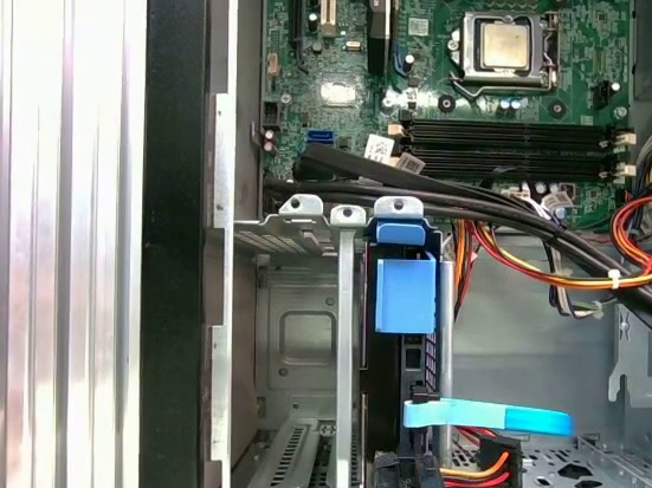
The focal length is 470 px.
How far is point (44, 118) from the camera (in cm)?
31.3
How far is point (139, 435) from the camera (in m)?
0.145
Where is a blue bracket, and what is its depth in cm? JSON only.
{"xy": [451, 410], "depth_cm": 15.9}
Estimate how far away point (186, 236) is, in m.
0.146
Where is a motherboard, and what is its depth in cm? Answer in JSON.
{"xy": [511, 88], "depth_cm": 31.1}
